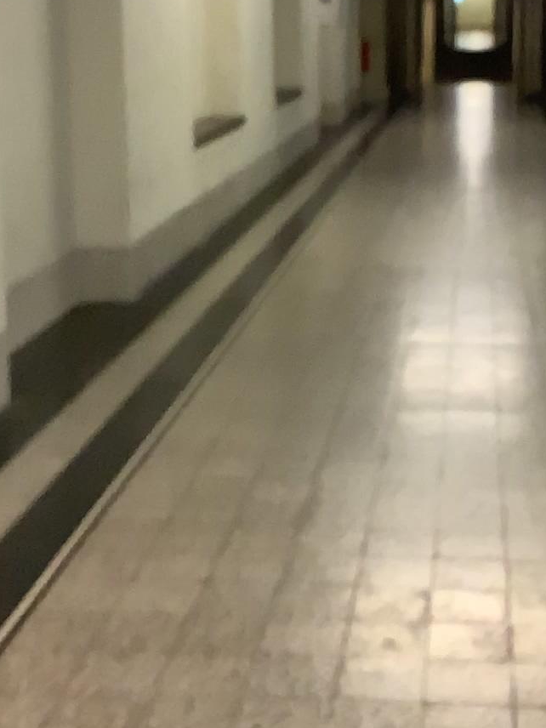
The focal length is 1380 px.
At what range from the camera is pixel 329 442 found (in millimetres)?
4798

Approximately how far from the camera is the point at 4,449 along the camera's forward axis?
4.81 metres

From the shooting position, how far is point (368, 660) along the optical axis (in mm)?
3315

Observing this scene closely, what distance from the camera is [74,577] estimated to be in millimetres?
3809

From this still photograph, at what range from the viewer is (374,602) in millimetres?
3612
